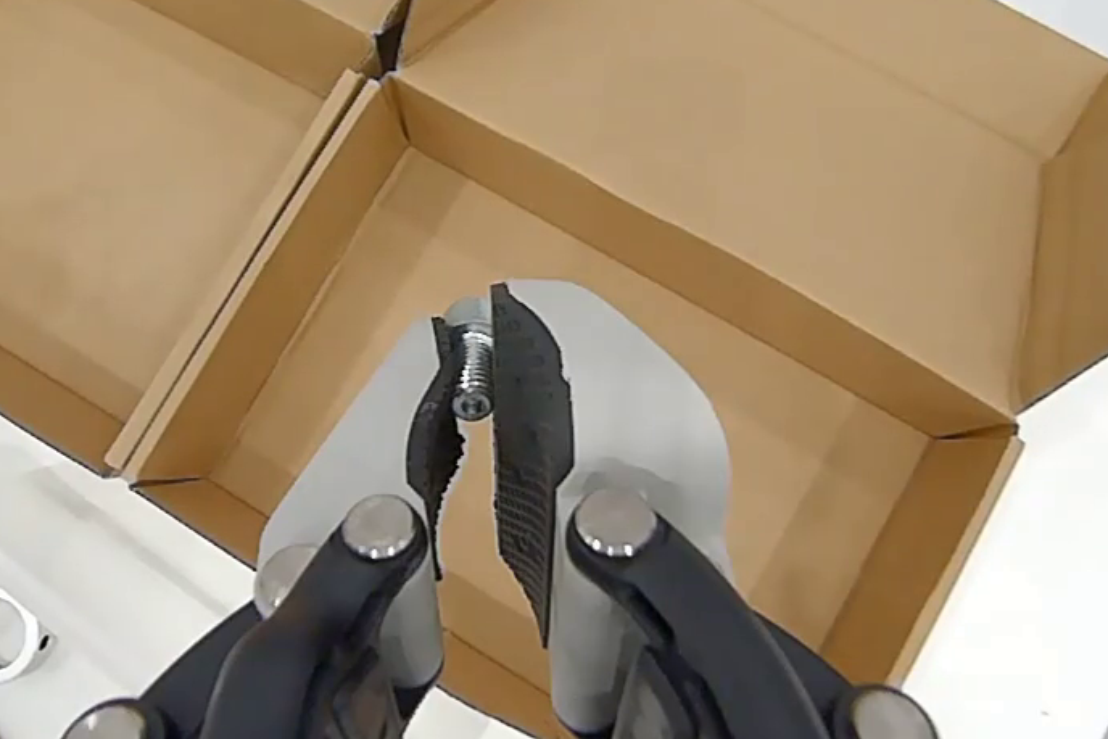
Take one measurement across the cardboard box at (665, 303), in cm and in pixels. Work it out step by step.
Real span ≈ 32.2 cm
Edges: (351, 107), (989, 506)
Span in pixels = √((989 - 351)² + (506 - 107)²) = 752 px
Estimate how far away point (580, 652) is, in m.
0.090
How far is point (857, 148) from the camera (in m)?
0.387
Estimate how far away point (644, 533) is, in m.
0.084
